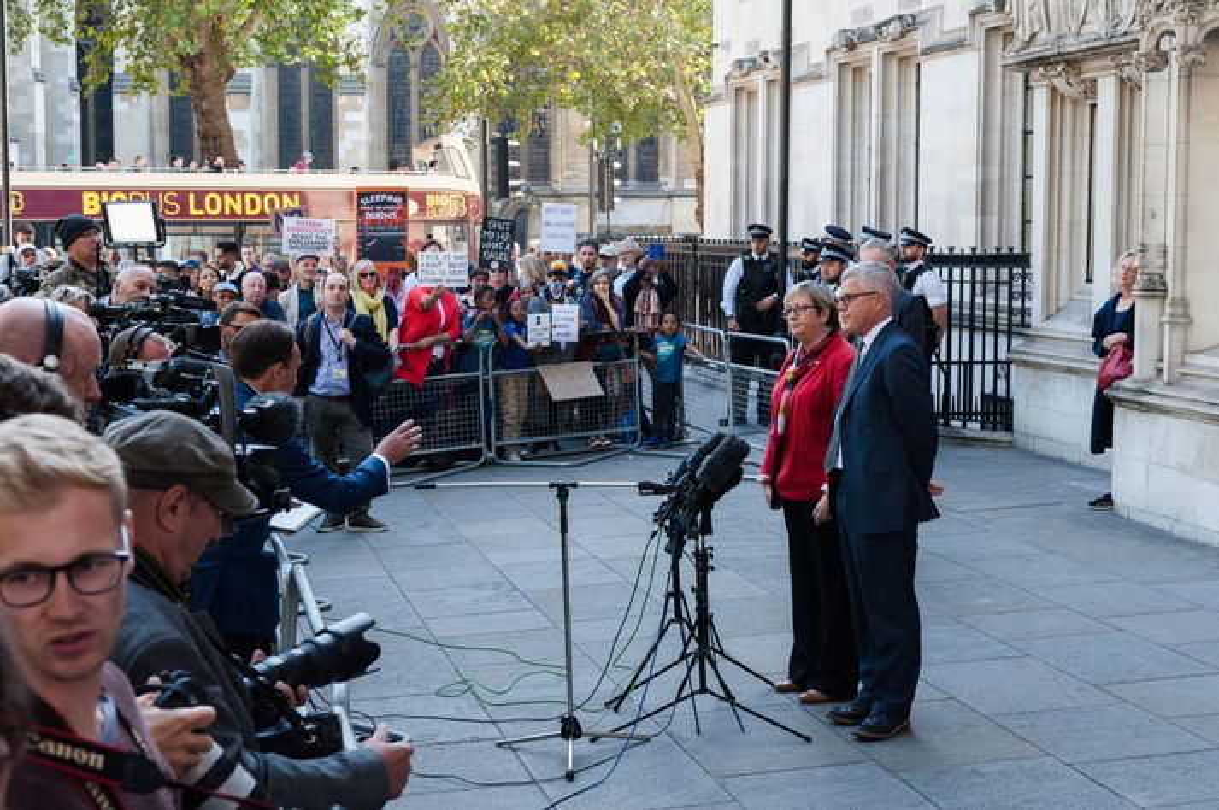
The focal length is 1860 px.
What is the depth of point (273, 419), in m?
5.535
